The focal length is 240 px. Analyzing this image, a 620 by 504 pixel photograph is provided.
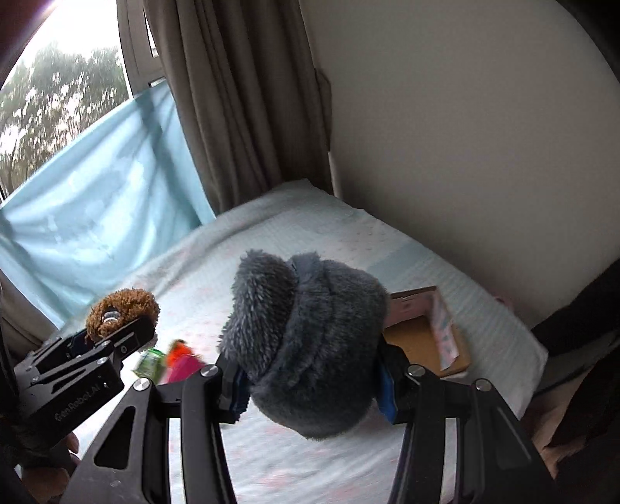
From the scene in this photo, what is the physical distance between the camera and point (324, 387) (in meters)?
0.081

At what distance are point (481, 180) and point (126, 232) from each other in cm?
133.0

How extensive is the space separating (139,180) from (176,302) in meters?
0.592

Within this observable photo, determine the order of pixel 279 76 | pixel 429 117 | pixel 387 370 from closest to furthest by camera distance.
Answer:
pixel 387 370 < pixel 429 117 < pixel 279 76

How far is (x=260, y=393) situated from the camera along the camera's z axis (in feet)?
0.270

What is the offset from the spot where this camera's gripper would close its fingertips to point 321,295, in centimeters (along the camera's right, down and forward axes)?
(0.3, -2.5, -3.9)

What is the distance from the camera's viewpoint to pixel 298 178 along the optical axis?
1037 mm

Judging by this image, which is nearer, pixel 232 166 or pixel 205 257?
pixel 205 257

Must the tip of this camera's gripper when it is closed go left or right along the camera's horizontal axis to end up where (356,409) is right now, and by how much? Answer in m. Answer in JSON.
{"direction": "right", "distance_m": 0.019}

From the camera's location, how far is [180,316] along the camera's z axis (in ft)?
1.900

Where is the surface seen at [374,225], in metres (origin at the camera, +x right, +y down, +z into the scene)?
(0.197, -0.126, 0.706)

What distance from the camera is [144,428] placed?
0.144 ft

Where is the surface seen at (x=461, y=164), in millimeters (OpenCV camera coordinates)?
(404, -270, 499)

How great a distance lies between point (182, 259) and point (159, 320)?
0.212 metres

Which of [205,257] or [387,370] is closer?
[387,370]

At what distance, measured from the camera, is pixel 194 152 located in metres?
0.725

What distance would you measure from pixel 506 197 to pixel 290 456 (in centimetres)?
73.4

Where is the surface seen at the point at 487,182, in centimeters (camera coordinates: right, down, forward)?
(45.3, -21.5, 45.5)

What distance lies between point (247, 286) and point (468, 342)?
1.625ft

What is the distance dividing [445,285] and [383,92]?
1.937 feet

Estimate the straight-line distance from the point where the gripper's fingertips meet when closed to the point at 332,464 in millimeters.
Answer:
347

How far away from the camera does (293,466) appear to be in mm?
304

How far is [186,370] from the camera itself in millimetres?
411

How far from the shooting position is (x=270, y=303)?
0.088m

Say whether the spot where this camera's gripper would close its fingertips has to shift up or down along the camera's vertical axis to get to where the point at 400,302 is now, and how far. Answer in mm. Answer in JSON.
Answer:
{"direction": "down", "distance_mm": 30}

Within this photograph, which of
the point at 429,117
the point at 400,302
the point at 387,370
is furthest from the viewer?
the point at 429,117

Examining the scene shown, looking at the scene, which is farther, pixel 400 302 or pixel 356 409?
pixel 400 302
